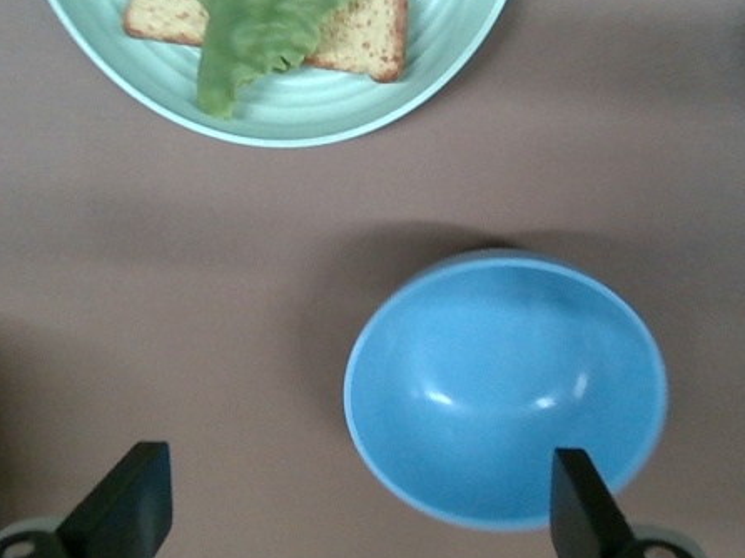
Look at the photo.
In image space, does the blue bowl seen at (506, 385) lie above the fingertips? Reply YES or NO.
YES
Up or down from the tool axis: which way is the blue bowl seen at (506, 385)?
down
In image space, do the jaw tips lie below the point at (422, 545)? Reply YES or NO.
NO
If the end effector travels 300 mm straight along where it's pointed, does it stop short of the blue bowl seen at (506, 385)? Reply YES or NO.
NO
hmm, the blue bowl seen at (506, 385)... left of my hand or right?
right
